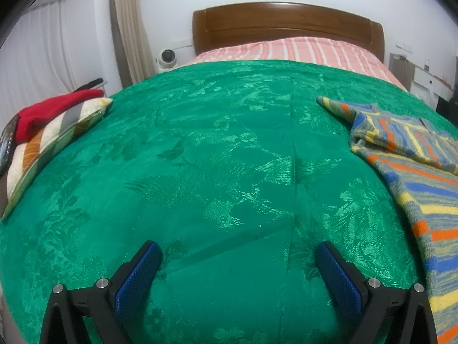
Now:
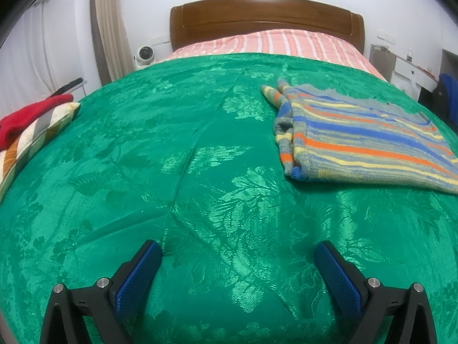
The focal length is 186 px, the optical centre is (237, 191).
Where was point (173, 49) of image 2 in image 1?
[196, 53]
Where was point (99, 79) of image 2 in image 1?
[120, 80]
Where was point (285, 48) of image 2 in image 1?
[310, 57]
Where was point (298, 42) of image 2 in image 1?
[322, 50]
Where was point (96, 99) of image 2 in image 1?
[128, 96]
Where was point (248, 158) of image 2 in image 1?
[343, 170]
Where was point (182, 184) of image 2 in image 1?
[296, 195]
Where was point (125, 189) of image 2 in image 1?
[224, 198]
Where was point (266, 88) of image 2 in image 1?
[325, 99]
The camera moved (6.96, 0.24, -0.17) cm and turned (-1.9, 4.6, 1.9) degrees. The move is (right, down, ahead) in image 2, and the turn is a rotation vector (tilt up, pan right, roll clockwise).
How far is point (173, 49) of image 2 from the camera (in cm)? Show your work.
Match in image 1: (196, 53)
Lens distortion: too large to triangulate
Estimated depth ≈ 135.6 cm
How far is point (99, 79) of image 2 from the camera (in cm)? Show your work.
Match in image 1: (120, 80)
Lens distortion: too large to triangulate
Estimated depth ≈ 135.6 cm
